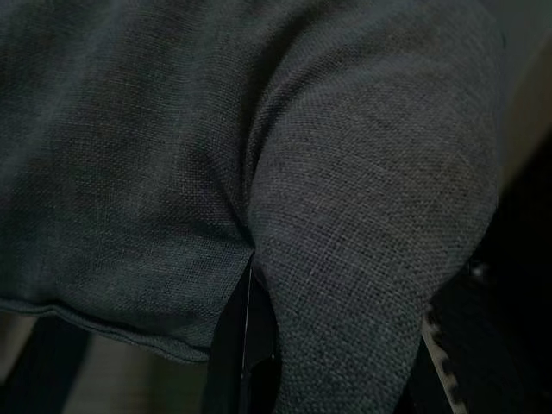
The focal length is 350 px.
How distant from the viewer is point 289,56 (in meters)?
0.10

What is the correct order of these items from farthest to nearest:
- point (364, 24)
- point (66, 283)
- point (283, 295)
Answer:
point (66, 283), point (364, 24), point (283, 295)

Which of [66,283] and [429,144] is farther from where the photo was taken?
[66,283]

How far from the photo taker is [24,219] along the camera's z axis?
11.5cm

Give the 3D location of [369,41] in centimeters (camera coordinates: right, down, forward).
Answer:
(2.4, -4.1, 8.8)

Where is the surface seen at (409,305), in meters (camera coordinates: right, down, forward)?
(0.023, 0.018, 0.060)

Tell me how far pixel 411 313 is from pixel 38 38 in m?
0.14

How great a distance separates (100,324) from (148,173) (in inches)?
2.24

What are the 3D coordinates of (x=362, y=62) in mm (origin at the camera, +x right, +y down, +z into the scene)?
(21, -34, 85)

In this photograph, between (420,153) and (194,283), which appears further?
(194,283)

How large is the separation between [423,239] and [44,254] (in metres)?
0.12

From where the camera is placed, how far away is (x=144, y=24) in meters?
0.11

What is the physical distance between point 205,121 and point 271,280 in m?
0.06

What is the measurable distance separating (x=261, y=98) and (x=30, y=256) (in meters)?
0.10

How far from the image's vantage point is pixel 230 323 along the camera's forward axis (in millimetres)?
70

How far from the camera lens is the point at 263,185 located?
8.0 cm

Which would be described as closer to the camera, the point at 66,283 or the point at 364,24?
the point at 364,24

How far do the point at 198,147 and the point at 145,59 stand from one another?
0.03 metres

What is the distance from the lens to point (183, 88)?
0.11 metres

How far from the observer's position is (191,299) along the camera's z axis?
0.356 ft

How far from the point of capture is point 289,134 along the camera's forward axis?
0.08 metres

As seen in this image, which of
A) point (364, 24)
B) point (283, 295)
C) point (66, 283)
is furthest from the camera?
point (66, 283)

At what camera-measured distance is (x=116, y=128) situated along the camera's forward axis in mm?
107
